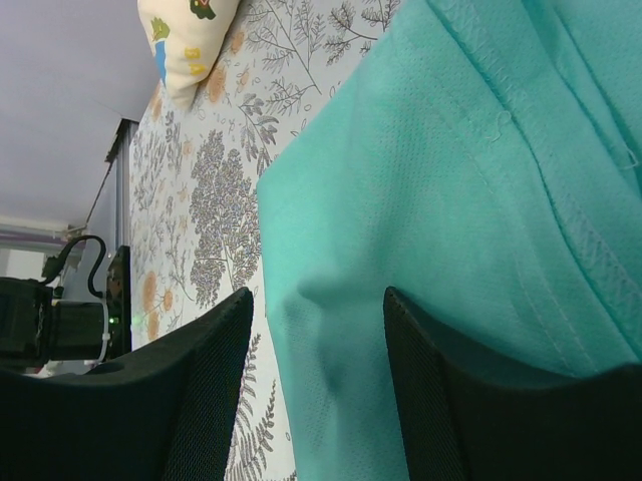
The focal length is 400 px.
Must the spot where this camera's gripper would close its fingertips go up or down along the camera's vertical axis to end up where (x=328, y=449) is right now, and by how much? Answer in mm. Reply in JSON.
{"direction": "down", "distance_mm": 57}

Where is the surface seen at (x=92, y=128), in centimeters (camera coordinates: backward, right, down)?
(-56.9, -33.3, -16.9)

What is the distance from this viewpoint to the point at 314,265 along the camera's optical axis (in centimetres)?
16.0

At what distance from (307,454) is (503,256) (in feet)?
0.344

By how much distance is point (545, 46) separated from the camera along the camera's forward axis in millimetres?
106

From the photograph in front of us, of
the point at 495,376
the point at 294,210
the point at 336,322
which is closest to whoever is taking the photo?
the point at 495,376

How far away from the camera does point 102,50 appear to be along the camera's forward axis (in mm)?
477

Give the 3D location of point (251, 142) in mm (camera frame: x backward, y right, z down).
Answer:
(-266, -47, -69)

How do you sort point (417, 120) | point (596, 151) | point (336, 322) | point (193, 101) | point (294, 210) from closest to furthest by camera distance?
point (596, 151), point (417, 120), point (336, 322), point (294, 210), point (193, 101)

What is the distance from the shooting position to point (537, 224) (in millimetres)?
102

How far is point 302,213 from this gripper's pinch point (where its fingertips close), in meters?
0.041

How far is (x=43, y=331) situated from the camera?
37.5 centimetres

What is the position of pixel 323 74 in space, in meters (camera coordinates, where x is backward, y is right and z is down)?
(-0.214, 0.001, -0.093)

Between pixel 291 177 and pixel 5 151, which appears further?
pixel 5 151

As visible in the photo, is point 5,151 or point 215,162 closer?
point 215,162

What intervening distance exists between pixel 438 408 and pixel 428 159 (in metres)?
0.075

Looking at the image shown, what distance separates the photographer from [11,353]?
34.4cm

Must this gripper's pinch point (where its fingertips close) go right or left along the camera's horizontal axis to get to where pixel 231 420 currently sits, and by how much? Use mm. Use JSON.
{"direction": "left", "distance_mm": 24}

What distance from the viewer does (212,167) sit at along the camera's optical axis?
1.019ft

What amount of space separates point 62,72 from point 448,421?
596 mm

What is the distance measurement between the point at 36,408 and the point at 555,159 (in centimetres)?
11.6

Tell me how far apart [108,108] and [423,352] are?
600 millimetres

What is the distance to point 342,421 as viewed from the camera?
14.4cm

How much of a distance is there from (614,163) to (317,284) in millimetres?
102

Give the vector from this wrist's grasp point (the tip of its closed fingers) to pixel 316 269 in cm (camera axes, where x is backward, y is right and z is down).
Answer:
(-1.0, -0.1, -0.9)

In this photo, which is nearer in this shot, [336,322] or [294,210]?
[336,322]

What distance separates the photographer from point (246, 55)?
11.62 inches
